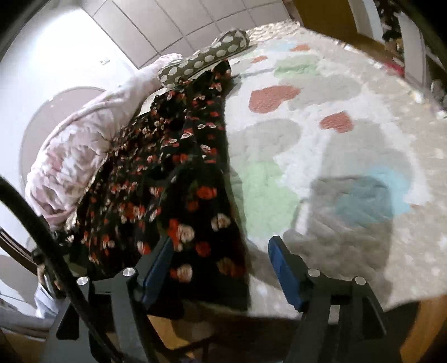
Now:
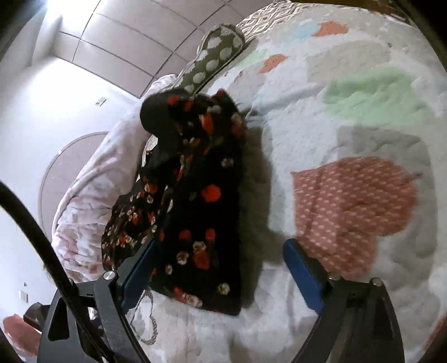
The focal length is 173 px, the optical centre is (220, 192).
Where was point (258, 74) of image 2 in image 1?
[248, 63]
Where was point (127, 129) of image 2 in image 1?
[137, 82]
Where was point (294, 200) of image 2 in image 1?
[250, 97]
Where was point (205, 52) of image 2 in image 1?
[220, 43]
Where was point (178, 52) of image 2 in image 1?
[188, 38]
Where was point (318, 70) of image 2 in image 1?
[278, 64]
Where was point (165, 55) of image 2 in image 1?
[176, 37]
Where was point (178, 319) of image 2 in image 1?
hidden
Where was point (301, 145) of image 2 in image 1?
[257, 85]
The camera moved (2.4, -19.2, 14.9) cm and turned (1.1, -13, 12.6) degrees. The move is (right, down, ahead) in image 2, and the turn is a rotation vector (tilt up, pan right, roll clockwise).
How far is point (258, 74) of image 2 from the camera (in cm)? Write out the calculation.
Match in image 1: (248, 63)
Lens distortion: too large to triangulate
Depth by eye ≈ 24.4 cm
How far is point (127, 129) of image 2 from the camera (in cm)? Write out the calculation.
Match in image 1: (137, 82)
Lens distortion: too large to triangulate
Depth by eye ≈ 64.4 cm
